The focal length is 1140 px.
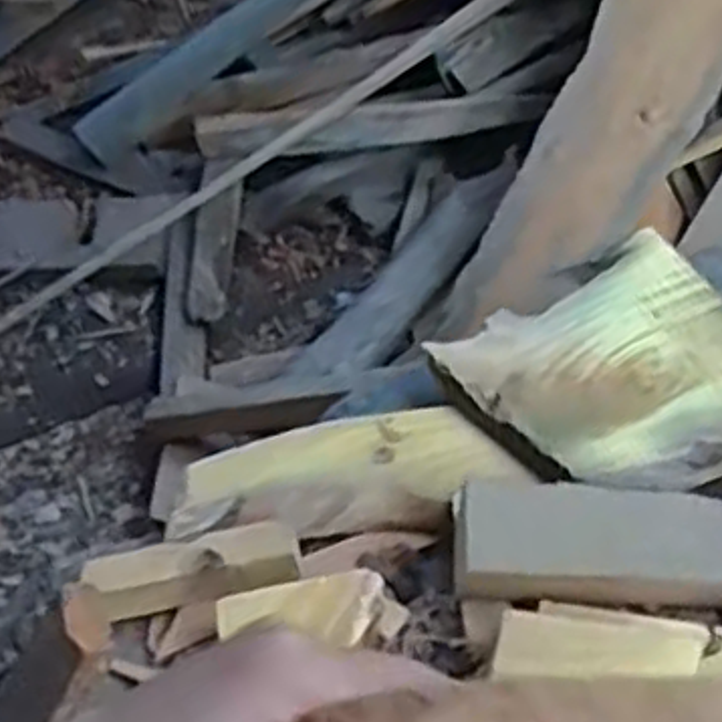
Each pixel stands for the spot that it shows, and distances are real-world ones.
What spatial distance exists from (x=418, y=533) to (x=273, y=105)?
1196 millimetres

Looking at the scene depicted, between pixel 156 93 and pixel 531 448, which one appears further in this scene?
pixel 156 93

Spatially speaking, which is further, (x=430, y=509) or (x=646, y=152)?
(x=646, y=152)

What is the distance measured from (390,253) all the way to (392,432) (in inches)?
34.26

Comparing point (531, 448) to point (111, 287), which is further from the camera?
point (111, 287)

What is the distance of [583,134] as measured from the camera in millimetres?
1471

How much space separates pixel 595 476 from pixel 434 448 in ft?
0.41

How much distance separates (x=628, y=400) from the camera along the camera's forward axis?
820 millimetres

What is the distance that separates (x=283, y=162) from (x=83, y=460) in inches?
20.08

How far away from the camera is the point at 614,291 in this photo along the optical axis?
911 millimetres

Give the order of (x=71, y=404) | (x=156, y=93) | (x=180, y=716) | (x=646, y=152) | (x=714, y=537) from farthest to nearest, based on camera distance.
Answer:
(x=156, y=93), (x=71, y=404), (x=646, y=152), (x=714, y=537), (x=180, y=716)

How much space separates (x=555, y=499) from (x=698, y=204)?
80.9 cm

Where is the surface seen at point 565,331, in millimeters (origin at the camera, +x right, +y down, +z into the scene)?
(160, -23, 877)

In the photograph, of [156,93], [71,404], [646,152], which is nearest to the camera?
[646,152]

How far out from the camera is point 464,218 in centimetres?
156.4

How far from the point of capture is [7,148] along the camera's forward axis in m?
1.88

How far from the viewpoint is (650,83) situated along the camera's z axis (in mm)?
1452

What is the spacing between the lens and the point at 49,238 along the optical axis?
5.826ft

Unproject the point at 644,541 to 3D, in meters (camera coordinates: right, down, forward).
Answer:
(0.187, 0.119, 0.735)

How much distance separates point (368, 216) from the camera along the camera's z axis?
1741 millimetres

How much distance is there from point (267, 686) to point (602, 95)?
49.31 inches

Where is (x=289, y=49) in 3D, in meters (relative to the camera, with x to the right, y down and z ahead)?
(-0.114, -0.511, 1.896)

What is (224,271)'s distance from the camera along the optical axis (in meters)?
1.70
